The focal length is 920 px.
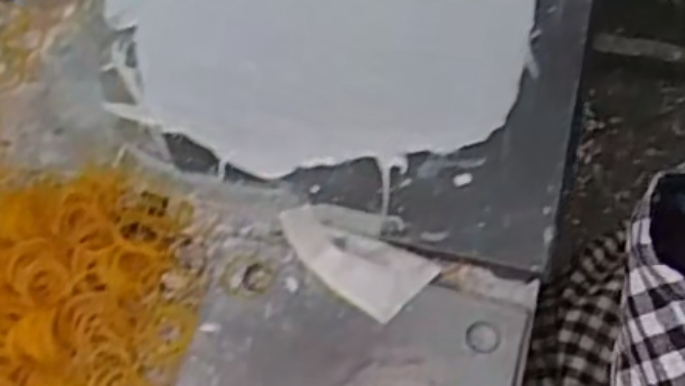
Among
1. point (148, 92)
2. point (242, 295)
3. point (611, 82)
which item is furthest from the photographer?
point (611, 82)

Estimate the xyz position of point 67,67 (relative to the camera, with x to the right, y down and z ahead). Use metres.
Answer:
(-0.189, -0.086, 0.645)

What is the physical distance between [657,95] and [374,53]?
1.000 m

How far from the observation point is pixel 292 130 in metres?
0.610

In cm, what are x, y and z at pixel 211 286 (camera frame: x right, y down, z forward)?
(-8.1, 5.8, 57.1)

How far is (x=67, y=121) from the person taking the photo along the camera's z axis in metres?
0.627

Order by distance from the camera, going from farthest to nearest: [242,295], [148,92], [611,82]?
[611,82]
[148,92]
[242,295]

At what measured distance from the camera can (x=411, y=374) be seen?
0.534 m

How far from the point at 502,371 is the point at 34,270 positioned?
0.289 meters

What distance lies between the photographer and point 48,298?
0.561 m

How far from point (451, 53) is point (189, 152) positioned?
0.190 m

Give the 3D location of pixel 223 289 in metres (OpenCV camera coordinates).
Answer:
(-0.073, 0.060, 0.568)

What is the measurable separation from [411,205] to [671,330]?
28.0 centimetres

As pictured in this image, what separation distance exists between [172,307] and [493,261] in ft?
0.656

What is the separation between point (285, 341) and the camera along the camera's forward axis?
0.546 metres

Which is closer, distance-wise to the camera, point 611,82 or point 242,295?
point 242,295

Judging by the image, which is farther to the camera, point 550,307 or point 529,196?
point 550,307

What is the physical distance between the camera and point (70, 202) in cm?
58.2

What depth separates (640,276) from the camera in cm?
32.1

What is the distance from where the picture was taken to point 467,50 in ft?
2.088

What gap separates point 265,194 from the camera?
1.950ft

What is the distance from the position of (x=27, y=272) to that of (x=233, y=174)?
141 millimetres
